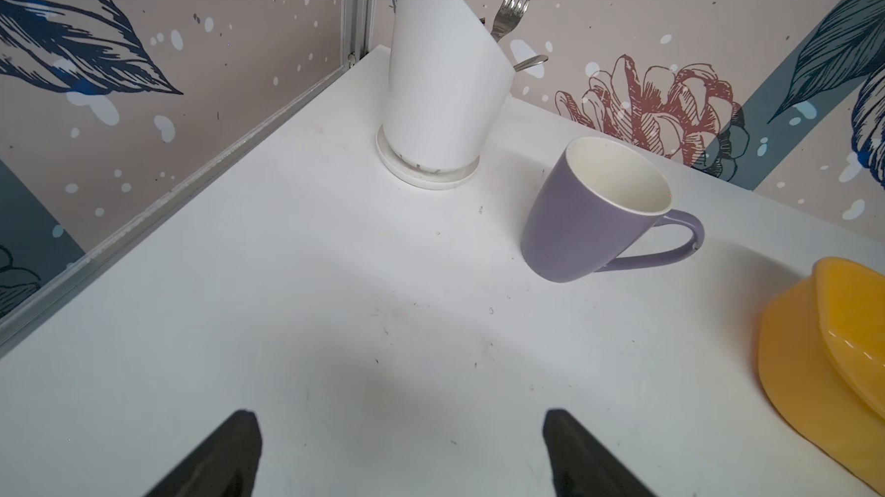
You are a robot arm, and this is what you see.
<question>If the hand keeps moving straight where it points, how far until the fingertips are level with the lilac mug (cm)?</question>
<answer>Ignoring sideways offset, the lilac mug is ahead of the fingertips along the gripper's pointing direction by 14.6 cm.</answer>
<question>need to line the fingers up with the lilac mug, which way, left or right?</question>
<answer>Compared with the jaws, the lilac mug is off to the right.</answer>
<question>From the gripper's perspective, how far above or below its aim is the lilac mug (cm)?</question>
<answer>In the end effector frame, the vertical misalignment between the approach axis and the lilac mug is 0.8 cm up.</answer>
